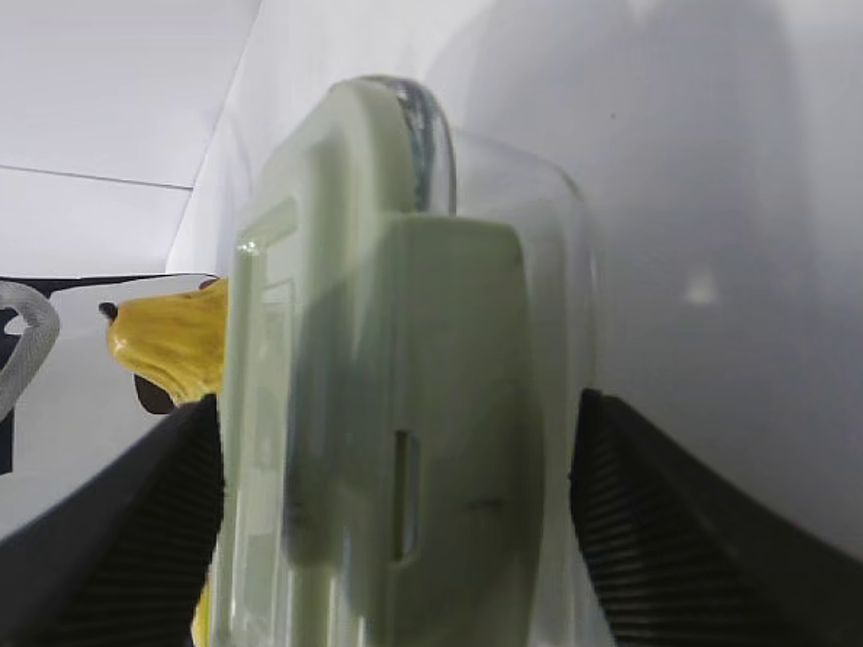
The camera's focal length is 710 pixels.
Relative to the camera, the lunch box located at (x=398, y=418) sits at a depth of 10.8 cm.
In the wrist camera view, aligning the jaws with the lunch box located at (x=398, y=418) takes a move of 0.0 cm right and 1.1 cm up.
